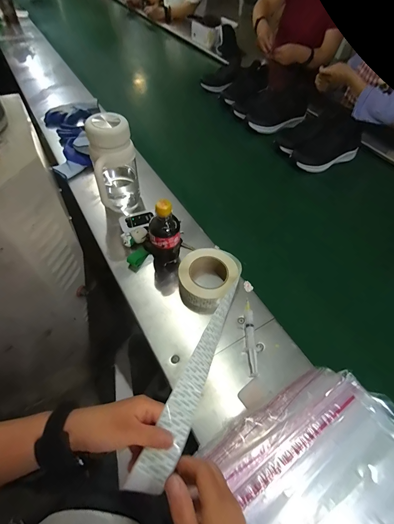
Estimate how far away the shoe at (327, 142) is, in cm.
88.1
